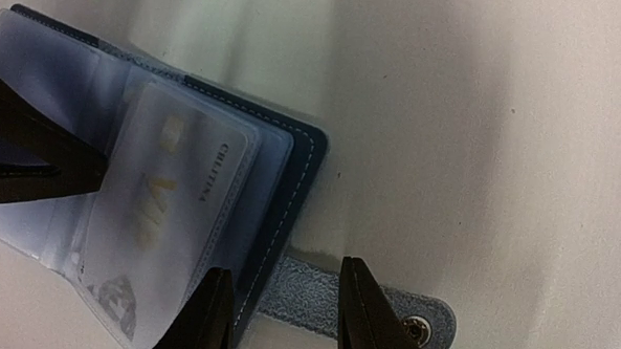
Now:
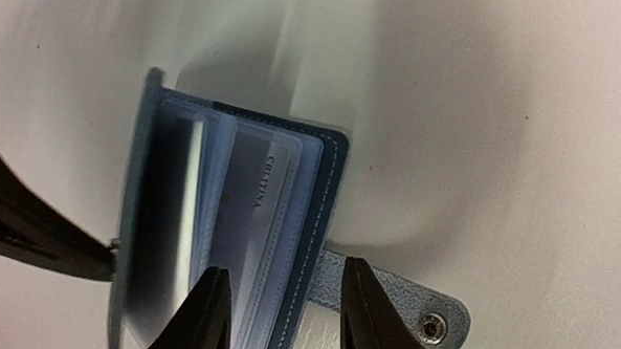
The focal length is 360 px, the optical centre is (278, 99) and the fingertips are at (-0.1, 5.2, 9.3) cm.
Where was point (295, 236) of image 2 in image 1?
[249, 237]
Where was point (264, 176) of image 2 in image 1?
[214, 167]
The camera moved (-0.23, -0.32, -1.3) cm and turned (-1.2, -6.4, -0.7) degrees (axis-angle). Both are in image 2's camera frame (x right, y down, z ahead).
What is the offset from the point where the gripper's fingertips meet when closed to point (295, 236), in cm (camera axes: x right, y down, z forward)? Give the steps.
In image 1: (249, 237)
Lens distortion: small
Without the rotation = (249, 237) rotated by (1.2, 6.4, 0.7) degrees = (288, 228)
Parallax in y = 228 - 236 = -8 px, too small to triangulate
Depth by eye ~ 11.6 cm
Right of the camera ~ 0.6 cm
Down from the camera ~ 4.6 cm
From the fingertips = (right, down, depth) - fingertips = (0.6, 4.6, 11.6) - (-0.1, 5.2, 9.3) = (0.7, -0.6, 2.3) cm
Between the fingers? no
